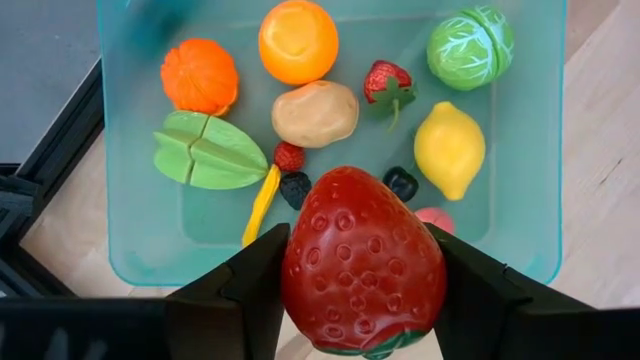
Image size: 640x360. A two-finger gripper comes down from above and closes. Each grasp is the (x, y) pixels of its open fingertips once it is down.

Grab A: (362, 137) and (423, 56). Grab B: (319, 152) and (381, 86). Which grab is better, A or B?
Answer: A

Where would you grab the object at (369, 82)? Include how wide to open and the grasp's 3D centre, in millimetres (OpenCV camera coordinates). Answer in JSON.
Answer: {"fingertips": [[349, 119], [415, 56]], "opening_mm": 64, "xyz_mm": [42, -67, 228]}

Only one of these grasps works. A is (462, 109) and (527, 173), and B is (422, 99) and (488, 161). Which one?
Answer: B

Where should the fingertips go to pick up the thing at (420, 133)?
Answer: [[428, 92], [456, 213]]

